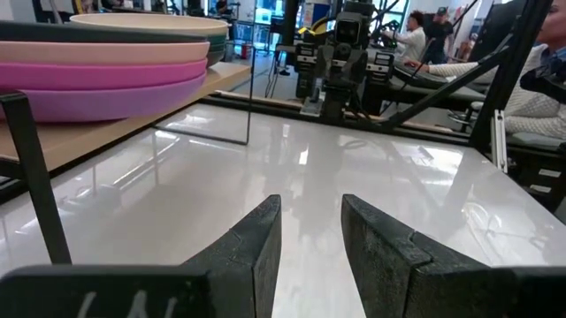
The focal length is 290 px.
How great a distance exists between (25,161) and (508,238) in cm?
50.8

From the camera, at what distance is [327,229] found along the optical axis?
1.208ft

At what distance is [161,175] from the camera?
1.426ft

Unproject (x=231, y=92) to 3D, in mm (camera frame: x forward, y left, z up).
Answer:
(827, 156, 201)

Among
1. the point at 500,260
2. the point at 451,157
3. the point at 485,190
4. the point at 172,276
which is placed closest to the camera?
the point at 172,276

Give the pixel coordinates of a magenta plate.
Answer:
(105, 72)

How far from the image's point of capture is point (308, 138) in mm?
625

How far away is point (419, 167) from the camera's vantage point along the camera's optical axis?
1.828 ft

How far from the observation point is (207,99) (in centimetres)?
75.7

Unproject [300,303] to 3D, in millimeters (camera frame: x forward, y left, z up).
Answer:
(274, -14, -137)

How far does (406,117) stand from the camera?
27.35 inches

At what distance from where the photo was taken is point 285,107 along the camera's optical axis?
2.547 feet

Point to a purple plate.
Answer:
(97, 104)

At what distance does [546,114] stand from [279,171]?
122.9 cm

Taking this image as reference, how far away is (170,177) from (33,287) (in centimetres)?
42.2

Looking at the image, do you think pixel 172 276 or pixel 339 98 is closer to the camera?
pixel 172 276

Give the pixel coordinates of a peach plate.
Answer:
(105,51)

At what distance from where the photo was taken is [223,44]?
1.337 ft

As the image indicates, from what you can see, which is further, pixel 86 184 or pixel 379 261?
pixel 86 184

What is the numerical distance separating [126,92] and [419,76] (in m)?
1.072
